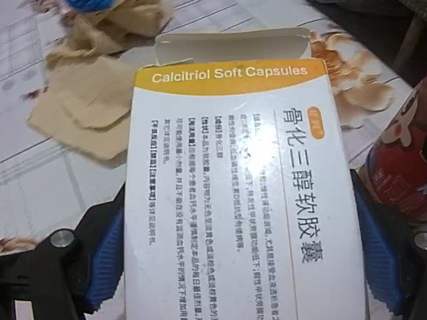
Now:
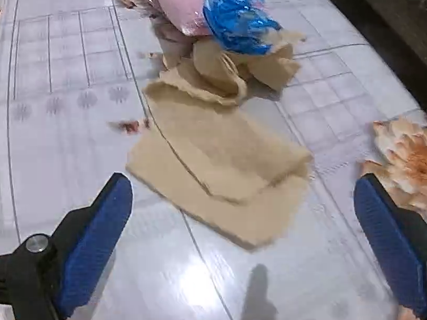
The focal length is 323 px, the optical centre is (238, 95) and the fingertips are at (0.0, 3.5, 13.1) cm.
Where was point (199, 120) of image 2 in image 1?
[75, 73]
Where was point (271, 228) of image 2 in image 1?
[123, 143]
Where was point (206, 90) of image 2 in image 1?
[79, 50]
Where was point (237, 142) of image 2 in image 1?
[99, 81]
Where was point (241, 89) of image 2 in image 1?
[96, 39]
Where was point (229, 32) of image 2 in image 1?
out of view
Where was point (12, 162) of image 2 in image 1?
out of view
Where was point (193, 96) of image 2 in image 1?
[69, 57]
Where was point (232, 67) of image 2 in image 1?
[89, 25]
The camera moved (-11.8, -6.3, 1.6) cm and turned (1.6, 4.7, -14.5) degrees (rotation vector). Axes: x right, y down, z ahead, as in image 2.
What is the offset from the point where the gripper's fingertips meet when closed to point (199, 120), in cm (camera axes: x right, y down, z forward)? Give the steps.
In image 1: (75, 73)
Lens distortion: too large to triangulate
Estimated depth ≈ 21.2 cm
Right of the camera = (x − centre x) × depth ÷ focal length = (199 − 238) × 21.2 ÷ 323 = -2.6 cm
Down from the camera = (y − centre y) × depth ÷ focal length = (120 − 95) × 21.2 ÷ 323 = 1.6 cm
Offset = (right, down, depth) − fingertips = (-2.6, 1.6, 21.2) − (0.0, 3.5, 13.1) = (-2.6, -1.9, 8.1) cm
Would the fingertips close on that exact spot? no
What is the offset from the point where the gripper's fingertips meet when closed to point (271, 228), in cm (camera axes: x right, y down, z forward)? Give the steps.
In image 1: (123, 143)
Lens distortion: large, but it mostly cancels out here
Without the rotation = (123, 143) rotated by (-1.6, -4.7, 14.5) degrees = (82, 119)
Shift in x = 82 − 271 = -189 px
Pixels from centre = 82 − 238 = -156 px
Depth = (focal length × move right − pixels from centre × move ahead) ÷ shift = (323 × (-11.8) − (-156) × 1.6) ÷ (-189) = (-3811.4 − (-249.6)) ÷ (-189) = -3561.8 ÷ (-189) = 18.8 cm
Right of the camera ≈ 2.1 cm
Down from the camera ≈ 8.3 cm
Offset = (right, down, depth) − fingertips = (2.1, 8.3, 18.8) − (0.0, 3.5, 13.1) = (2.1, 4.8, 5.7) cm
Would the fingertips close on that exact spot? no
